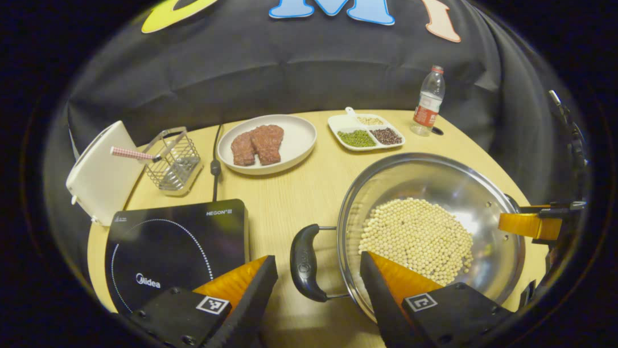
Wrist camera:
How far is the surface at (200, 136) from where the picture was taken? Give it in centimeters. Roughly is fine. Looks like 45cm.
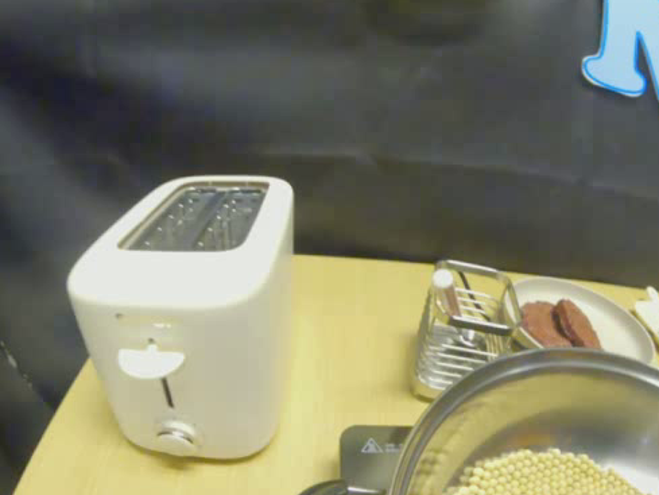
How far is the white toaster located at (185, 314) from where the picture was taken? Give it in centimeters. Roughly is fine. Looks like 21cm.
